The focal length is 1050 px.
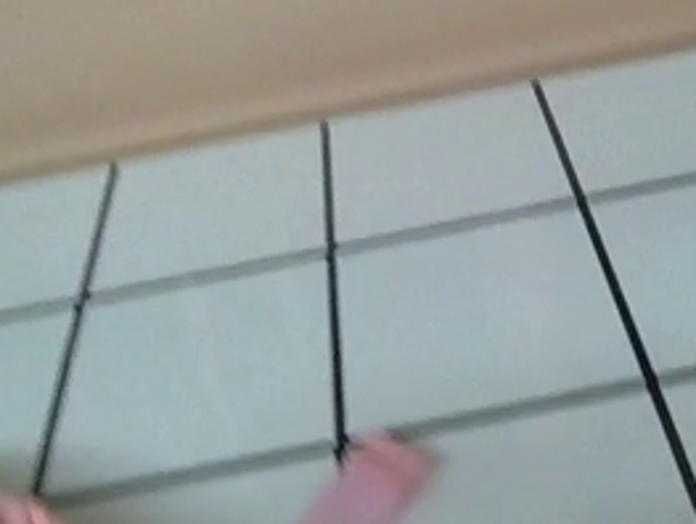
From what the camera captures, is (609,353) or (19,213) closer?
(609,353)

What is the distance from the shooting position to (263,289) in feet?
1.32

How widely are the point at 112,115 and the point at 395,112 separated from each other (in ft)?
0.47

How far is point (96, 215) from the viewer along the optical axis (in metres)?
0.47

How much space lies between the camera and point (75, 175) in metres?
0.50

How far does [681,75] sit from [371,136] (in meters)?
0.14

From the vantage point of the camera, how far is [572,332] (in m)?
0.35

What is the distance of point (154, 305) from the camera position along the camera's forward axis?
0.41m

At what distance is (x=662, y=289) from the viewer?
356 millimetres

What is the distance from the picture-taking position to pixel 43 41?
1.645 feet

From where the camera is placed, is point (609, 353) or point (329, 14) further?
point (329, 14)

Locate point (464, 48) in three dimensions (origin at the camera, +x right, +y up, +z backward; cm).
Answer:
(5.8, 10.5, -50.8)

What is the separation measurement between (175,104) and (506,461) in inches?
11.08

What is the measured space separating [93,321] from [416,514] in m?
0.16

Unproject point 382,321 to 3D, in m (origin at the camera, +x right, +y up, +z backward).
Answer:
(0.013, -0.021, -0.375)

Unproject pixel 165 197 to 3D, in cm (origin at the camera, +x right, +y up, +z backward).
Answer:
(-7.9, 2.9, -46.9)

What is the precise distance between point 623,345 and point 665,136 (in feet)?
0.41

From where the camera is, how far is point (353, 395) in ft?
1.15

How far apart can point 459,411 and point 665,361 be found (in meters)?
0.07

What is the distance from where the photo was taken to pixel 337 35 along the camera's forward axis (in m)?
0.50
